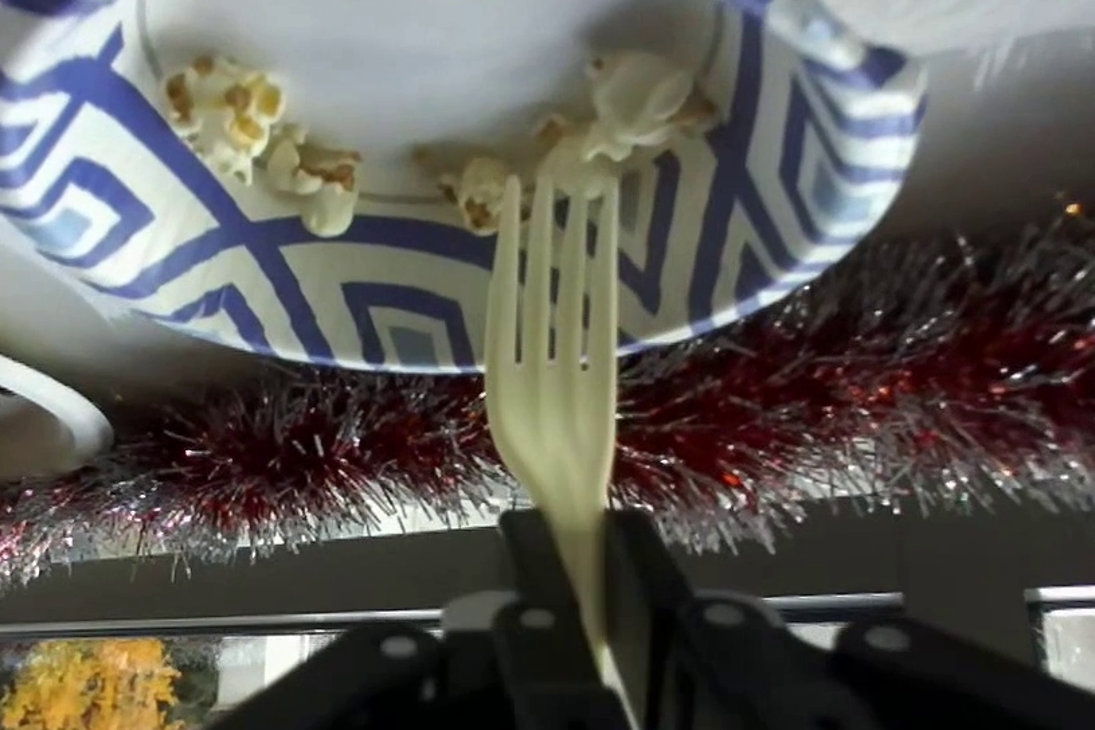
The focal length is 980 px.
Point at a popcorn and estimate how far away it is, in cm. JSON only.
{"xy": [226, 101], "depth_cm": 17.4}
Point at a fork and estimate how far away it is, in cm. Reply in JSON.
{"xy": [548, 336], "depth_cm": 17.9}
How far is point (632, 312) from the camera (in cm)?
20.4
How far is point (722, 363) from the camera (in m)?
0.264
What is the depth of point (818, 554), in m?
0.437
